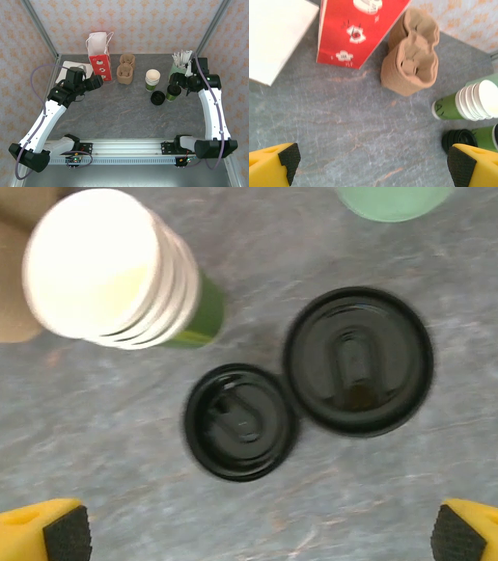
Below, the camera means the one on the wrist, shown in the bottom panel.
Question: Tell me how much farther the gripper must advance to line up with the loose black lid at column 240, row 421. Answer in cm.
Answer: 20.2 centimeters

